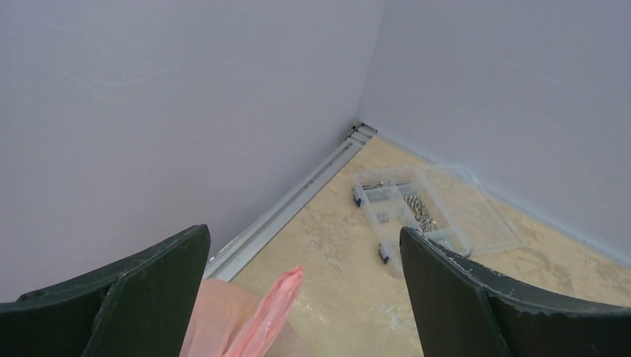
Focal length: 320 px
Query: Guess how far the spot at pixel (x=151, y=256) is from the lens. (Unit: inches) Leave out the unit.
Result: 4.0
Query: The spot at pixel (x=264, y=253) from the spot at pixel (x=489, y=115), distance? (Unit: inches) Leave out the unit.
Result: 18.7
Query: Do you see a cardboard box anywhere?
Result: Nope.
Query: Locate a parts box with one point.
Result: (x=405, y=212)
